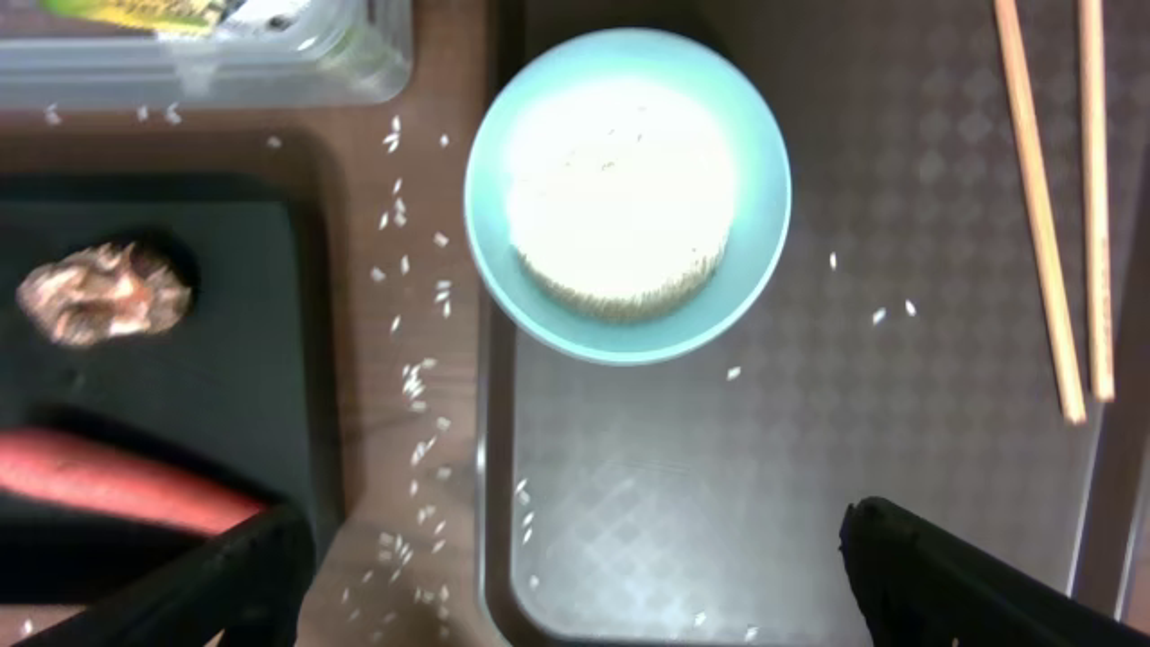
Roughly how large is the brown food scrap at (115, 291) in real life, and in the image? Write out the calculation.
Real span: about 6.8 cm
Edges: (22, 308), (178, 280)
Span in the image = sqrt((178 - 22)^2 + (308 - 280)^2) = 158 px
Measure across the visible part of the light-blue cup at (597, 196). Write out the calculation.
Real span: about 12.0 cm
Edges: (464, 196), (789, 196)
Span in the image = 789 - 464 = 325 px
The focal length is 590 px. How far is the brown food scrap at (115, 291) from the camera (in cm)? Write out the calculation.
Distance = focal length * real span / span in the image = 590 * 6.8 / 158 = 25.4 cm
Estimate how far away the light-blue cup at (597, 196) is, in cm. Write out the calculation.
Distance = focal length * real span / span in the image = 590 * 12.0 / 325 = 21.8 cm
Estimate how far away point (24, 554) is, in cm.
28.8
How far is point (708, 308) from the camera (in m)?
0.23
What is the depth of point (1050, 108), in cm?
24.8
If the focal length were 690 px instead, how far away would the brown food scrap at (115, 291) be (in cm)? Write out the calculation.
Distance = focal length * real span / span in the image = 690 * 6.8 / 158 = 29.7 cm
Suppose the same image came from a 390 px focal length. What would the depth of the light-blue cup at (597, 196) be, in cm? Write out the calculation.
Distance = focal length * real span / span in the image = 390 * 12.0 / 325 = 14.4 cm
